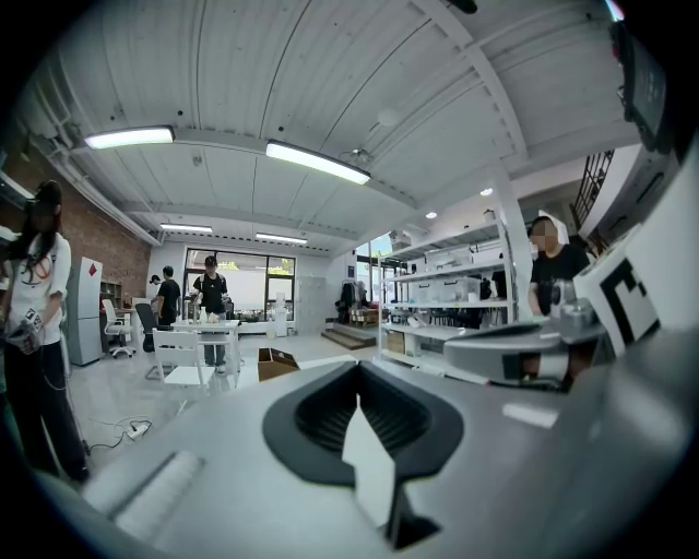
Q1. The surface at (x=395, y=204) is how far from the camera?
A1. 2.92 meters

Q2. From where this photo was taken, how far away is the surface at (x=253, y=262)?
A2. 4.37 meters

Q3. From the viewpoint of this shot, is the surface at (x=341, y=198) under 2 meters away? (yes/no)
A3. no

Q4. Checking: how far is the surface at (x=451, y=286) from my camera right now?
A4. 1.84 meters

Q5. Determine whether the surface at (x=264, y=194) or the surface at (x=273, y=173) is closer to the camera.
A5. the surface at (x=273, y=173)

